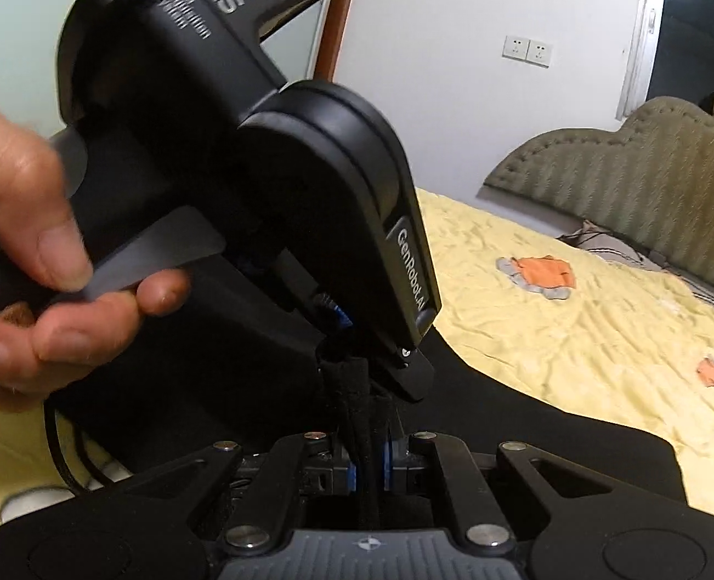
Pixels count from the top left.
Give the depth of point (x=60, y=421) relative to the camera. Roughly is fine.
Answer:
135mm
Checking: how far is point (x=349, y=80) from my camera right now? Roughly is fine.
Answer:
1574mm
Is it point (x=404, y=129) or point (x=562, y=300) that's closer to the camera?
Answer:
point (x=562, y=300)
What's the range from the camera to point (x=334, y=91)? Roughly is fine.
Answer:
69mm
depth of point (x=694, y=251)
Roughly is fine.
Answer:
1075mm
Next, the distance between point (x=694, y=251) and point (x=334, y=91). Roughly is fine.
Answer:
1587mm
